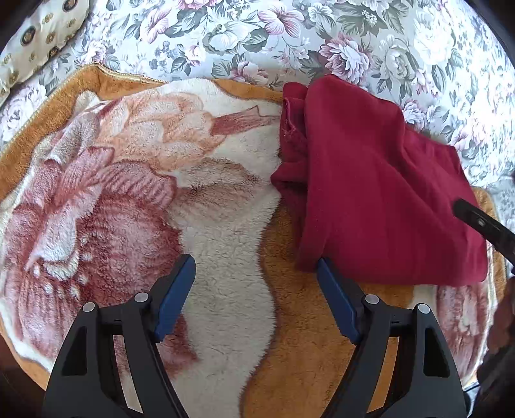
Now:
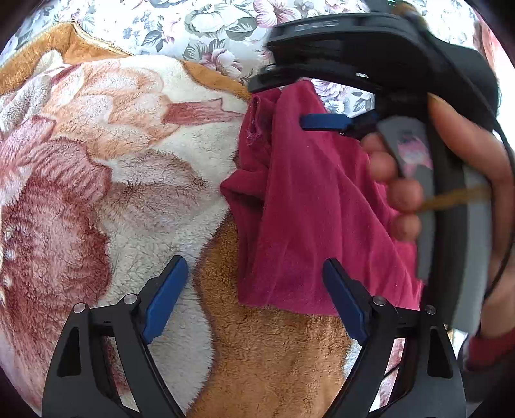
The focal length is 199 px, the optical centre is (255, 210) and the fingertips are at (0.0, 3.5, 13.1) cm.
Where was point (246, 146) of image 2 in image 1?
[285, 142]
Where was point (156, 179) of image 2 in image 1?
[216, 180]
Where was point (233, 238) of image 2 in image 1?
[287, 220]
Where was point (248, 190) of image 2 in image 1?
[293, 178]
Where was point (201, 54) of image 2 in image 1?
[228, 70]
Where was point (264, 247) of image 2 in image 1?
[310, 226]
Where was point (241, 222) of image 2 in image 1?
[292, 206]
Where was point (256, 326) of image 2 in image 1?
[313, 295]
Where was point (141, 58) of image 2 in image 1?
[176, 84]
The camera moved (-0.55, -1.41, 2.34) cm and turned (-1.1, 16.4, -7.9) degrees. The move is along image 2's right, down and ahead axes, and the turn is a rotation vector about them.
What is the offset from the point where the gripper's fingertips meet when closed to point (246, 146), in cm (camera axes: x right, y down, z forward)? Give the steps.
Same point in image 1: (285, 142)
Lens distortion: small
Without the rotation = (285, 142) rotated by (1.1, -16.4, 7.9) degrees = (237, 139)
Disparity in x = 237 - 246 = -9 px, too small to triangulate
Depth ≈ 16.5 cm
Right of the camera ≈ -0.8 cm
Down from the camera ≈ -5.5 cm
Offset = (right, down, depth) - fingertips = (-0.8, -5.5, 16.5) - (0.0, 3.5, 13.1) = (-0.8, -9.0, 3.4) cm
Between the fingers? no
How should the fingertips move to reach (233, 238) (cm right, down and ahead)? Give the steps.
Same point in image 1: (287, 220)
Lens distortion: small
Without the rotation = (287, 220) rotated by (1.1, -16.4, 7.9) degrees = (228, 216)
Disparity in y = 216 - 238 = -22 px
Pixels from centre = 216 - 210 = 6 px
Depth = (focal length · move down - pixels from centre · move ahead) / disparity = (199 · (-1.41) - 6 · 2.34) / (-22) = (-280.59 - 14.04) / (-22) = -294.63 / (-22) = 13.4 cm
Right of the camera = (x - centre x) · depth / focal length = (233 - 255) · 13.4 / 199 = -1.5 cm
Down from the camera = (y - centre y) · depth / focal length = (238 - 210) · 13.4 / 199 = 1.9 cm
Offset = (right, down, depth) - fingertips = (-1.5, 1.9, 13.4) - (0.0, 3.5, 13.1) = (-1.5, -1.6, 0.3) cm
Between the fingers? maybe
